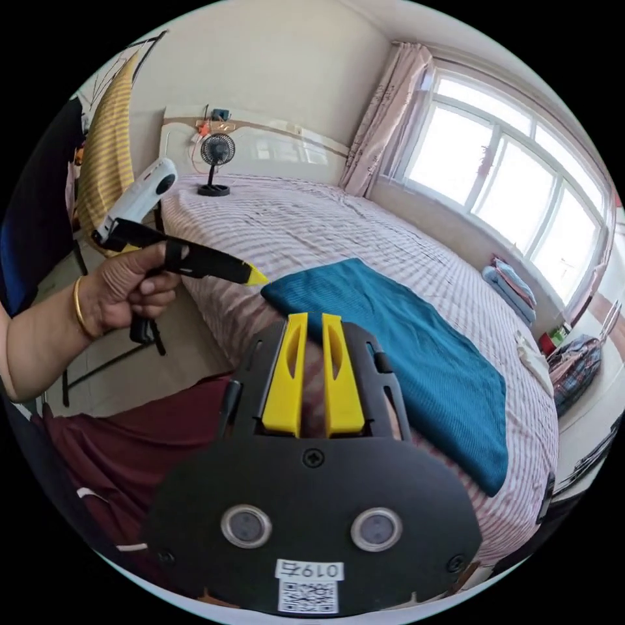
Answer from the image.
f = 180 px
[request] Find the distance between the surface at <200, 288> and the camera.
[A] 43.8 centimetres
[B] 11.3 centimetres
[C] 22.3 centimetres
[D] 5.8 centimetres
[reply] [A] 43.8 centimetres
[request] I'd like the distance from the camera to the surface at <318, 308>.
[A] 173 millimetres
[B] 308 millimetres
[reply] [B] 308 millimetres
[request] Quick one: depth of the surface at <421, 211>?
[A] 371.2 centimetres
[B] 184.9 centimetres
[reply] [B] 184.9 centimetres
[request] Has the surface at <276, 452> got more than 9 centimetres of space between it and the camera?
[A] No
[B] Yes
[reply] [A] No
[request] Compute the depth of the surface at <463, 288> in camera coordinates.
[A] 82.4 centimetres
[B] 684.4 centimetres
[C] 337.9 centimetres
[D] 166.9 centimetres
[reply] [A] 82.4 centimetres
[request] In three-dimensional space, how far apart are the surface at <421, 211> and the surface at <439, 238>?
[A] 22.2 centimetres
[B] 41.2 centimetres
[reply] [B] 41.2 centimetres
